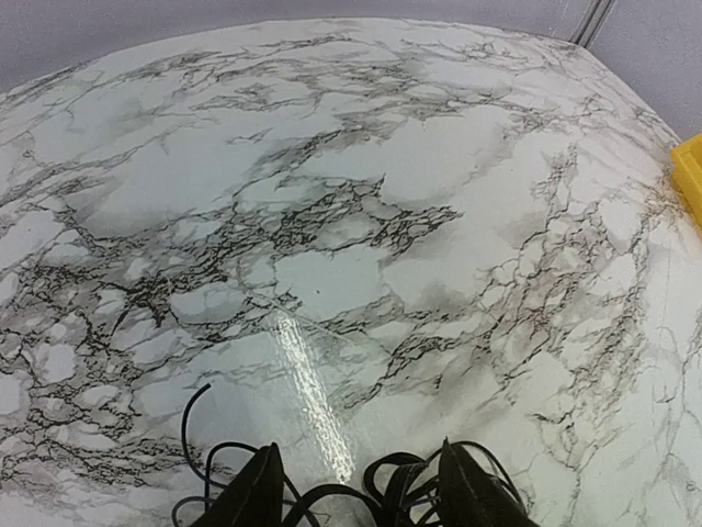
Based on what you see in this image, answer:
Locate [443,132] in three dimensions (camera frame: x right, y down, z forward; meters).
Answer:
(0.070, -0.112, 0.281)

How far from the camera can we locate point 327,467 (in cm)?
14.8

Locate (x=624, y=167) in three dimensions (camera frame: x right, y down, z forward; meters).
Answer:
(0.293, -0.114, 0.323)

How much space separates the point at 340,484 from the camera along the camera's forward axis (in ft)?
0.475

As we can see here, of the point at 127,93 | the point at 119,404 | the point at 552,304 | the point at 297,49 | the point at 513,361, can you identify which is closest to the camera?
the point at 119,404

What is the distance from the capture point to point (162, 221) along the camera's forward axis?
0.199 metres

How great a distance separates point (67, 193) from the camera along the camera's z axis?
0.647 ft

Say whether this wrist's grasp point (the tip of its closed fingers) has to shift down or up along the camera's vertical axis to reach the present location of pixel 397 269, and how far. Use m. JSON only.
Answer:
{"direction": "up", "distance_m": 0.054}

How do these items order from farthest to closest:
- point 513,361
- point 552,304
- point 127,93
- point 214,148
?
point 127,93 > point 214,148 > point 552,304 > point 513,361

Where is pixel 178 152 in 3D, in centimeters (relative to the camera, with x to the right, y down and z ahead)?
(-12.5, -8.3, 22.9)

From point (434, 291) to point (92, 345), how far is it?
188 mm

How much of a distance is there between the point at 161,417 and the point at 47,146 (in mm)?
243

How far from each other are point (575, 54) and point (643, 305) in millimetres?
520

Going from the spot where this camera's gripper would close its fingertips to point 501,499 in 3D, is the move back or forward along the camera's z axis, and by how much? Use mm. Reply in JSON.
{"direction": "back", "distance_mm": 30}

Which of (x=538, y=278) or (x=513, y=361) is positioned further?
(x=538, y=278)

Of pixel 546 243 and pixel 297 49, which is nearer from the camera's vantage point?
pixel 546 243

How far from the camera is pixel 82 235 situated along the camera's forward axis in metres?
0.184

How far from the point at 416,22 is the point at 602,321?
16.65 inches

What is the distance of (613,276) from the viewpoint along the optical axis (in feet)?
0.772

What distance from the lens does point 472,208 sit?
242mm

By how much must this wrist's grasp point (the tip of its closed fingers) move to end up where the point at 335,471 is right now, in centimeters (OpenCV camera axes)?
(-1.1, 3.5, 5.5)

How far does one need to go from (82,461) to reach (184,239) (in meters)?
0.132

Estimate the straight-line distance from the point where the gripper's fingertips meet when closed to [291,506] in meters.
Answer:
0.072

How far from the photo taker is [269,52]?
1.028 ft

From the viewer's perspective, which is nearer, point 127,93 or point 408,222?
point 408,222

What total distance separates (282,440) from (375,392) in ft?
0.161

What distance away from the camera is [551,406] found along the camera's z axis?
0.177m
